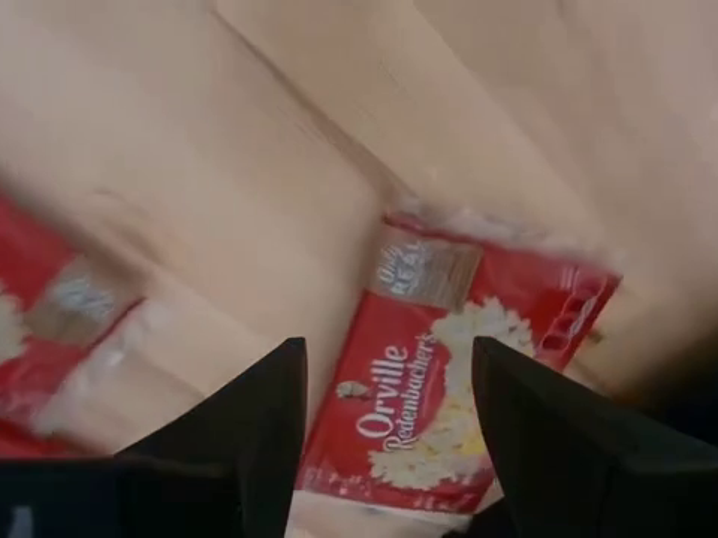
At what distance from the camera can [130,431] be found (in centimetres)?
24.3

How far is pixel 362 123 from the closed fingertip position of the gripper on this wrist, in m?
0.10

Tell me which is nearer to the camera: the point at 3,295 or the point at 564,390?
the point at 564,390

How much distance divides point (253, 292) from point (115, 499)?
17.7cm

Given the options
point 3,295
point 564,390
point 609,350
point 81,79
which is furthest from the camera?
point 609,350

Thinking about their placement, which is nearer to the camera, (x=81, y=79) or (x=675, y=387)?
(x=81, y=79)

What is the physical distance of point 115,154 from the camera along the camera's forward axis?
18.0cm

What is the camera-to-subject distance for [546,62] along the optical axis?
17.4 cm

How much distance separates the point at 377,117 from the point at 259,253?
7.3 cm

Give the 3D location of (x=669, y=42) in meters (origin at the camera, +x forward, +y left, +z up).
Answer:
(0.173, -0.110, 0.081)

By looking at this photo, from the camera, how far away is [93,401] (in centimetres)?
23.2

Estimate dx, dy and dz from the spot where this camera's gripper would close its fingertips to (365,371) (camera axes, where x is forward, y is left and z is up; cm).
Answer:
(11.1, 0.5, -2.8)

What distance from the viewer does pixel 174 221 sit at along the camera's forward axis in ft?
0.63

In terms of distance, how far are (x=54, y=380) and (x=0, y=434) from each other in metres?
0.04

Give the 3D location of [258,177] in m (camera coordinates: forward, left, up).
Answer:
(0.187, 0.039, 0.036)

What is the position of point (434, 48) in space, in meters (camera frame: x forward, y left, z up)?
(0.170, -0.026, 0.077)

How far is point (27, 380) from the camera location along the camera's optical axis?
0.21 meters

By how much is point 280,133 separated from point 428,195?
0.204 feet

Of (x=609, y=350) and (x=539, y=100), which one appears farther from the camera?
(x=609, y=350)

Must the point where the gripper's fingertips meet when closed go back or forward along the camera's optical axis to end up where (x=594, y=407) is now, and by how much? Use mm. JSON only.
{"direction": "back", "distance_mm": 37}

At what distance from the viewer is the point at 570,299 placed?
21.5cm

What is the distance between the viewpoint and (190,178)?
0.19 meters

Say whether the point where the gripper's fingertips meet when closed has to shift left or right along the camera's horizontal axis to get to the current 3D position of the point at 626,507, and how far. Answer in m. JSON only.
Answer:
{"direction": "right", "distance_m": 0.024}

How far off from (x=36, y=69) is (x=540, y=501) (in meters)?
0.20

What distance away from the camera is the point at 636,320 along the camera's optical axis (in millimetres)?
227

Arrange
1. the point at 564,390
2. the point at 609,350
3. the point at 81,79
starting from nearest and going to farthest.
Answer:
the point at 564,390 → the point at 81,79 → the point at 609,350

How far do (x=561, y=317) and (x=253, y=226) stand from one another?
0.14m
